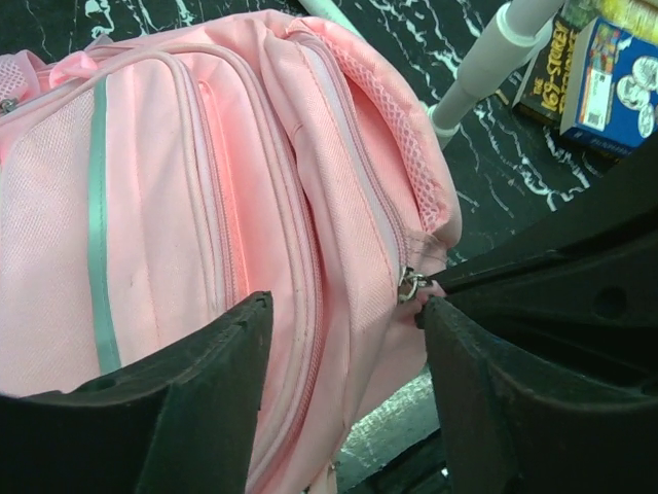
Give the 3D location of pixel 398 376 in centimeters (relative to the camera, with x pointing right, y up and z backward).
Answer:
(2.8, -5.2, -17.8)

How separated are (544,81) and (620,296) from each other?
1.452ft

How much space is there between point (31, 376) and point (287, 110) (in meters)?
0.155

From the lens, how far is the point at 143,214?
18.3 cm

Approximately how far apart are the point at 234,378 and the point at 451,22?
0.508m

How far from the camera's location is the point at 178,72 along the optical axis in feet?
0.657

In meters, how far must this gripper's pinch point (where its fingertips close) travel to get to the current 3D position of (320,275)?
0.015

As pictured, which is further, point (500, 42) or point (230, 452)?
point (500, 42)

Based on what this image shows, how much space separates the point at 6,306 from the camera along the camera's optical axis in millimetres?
203

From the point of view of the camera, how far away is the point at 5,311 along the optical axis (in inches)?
7.98

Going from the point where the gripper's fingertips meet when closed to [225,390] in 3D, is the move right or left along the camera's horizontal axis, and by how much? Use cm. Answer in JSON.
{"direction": "left", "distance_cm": 2.9}

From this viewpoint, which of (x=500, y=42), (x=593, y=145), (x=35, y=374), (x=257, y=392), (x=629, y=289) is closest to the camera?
(x=629, y=289)

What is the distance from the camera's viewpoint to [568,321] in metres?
0.116

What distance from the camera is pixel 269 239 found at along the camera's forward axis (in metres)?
0.165

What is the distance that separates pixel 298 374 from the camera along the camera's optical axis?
0.148m

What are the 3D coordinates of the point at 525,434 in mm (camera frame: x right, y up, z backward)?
(29, -28, -64)

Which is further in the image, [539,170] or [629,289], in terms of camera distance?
[539,170]

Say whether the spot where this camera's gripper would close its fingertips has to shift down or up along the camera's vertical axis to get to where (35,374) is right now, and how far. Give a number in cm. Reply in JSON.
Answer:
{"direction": "down", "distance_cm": 3.4}

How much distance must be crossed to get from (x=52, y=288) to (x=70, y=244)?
2.1 centimetres

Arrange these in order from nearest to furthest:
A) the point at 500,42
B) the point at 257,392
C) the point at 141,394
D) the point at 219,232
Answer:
the point at 141,394
the point at 257,392
the point at 219,232
the point at 500,42

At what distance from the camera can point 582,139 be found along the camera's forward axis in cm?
45.0

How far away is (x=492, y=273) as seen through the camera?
142 mm

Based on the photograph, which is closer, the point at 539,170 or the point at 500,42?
the point at 500,42

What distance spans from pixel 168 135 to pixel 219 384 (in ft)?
0.418

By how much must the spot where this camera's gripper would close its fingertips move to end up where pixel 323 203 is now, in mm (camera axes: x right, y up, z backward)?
(-8, 34, -8)

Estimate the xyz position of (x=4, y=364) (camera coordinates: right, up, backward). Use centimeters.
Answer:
(-13.9, -5.1, -19.6)

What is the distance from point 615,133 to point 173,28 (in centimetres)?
45.7
